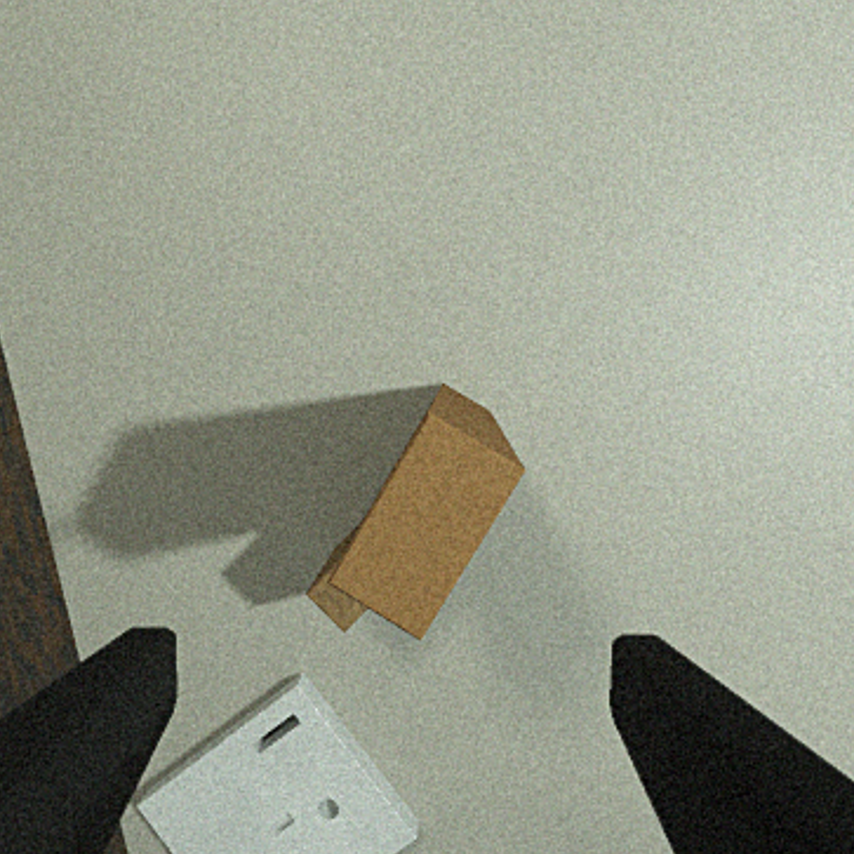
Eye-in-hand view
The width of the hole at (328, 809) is 1.1 cm.
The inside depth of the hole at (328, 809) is 0.9 cm.
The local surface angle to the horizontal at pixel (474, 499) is 0 deg.
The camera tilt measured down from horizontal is 83 deg.
